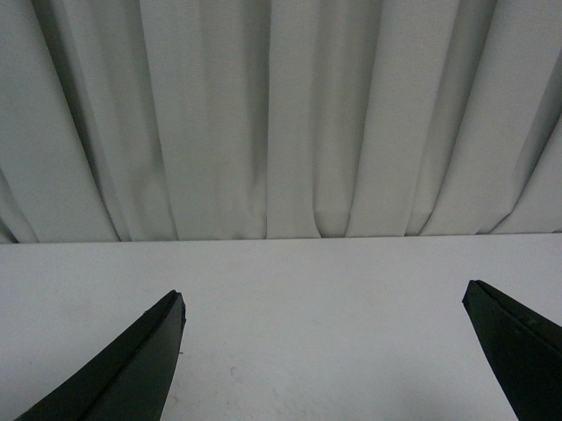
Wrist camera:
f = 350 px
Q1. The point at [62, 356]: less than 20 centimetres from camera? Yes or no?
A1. no

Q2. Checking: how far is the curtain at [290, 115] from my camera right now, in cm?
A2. 41.4 centimetres

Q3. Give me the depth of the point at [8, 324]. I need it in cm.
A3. 42.5 centimetres

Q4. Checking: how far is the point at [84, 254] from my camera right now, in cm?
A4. 53.6 centimetres

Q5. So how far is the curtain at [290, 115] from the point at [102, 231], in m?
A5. 0.348 metres

